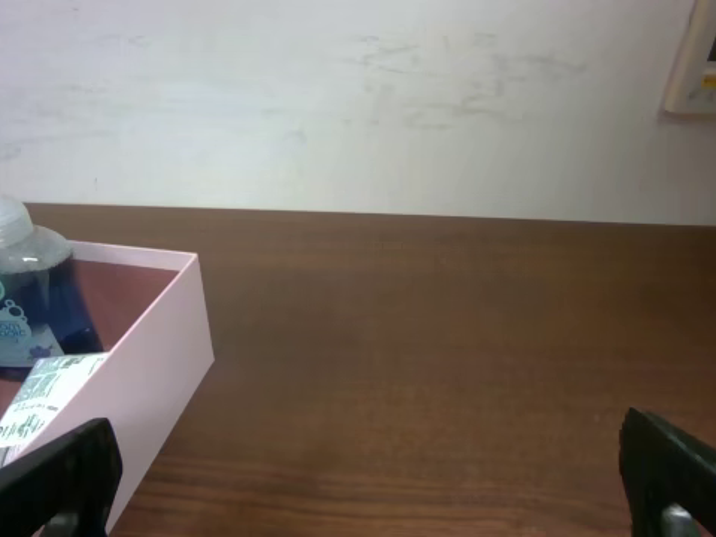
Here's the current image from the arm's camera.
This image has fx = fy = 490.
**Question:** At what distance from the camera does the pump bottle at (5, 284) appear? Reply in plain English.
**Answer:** The camera sees the pump bottle at (5, 284) at a depth of 30.0cm.

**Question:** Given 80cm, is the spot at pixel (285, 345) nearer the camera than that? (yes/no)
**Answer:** yes

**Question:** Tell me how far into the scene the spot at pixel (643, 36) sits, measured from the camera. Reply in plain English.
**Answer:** Relative to the camera, the spot at pixel (643, 36) sits at a depth of 51.5cm.

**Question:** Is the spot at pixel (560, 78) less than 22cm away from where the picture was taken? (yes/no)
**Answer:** no

